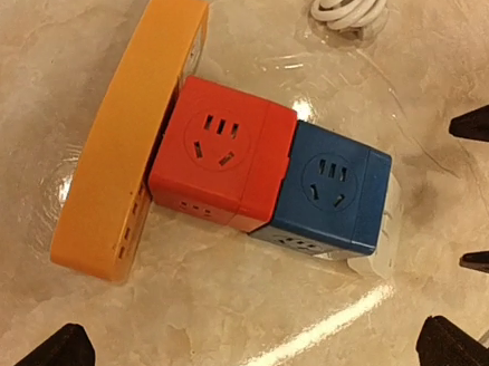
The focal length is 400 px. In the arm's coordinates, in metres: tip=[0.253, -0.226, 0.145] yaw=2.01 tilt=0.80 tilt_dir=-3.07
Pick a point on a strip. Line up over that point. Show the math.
Strip: at (126, 140)
Going straight down, the gripper lands at: (171, 300)
Gap right in the picture ≈ -0.031 m
Gap up in the picture ≈ 0.078 m
Picture right, in the arm's axes = (cos(yaw), sin(yaw)) = (cos(2.01), sin(2.01)) = (-0.425, 0.905)
Picture up, in the arm's axes = (-sin(yaw), cos(yaw)) = (-0.905, -0.425)
Move = gap right × picture right + gap up × picture up = -0.031 × (-0.425, 0.905) + 0.078 × (-0.905, -0.425) = (-0.057, -0.061) m
Goal = tip + move = (0.253, -0.226) + (-0.057, -0.061) = (0.196, -0.287) m
Distance to move = √((-0.057)² + (-0.061)²) = 0.083 m
Lined up to begin with (within 0.02 m)? 0.083 ≥ 0.02, so no
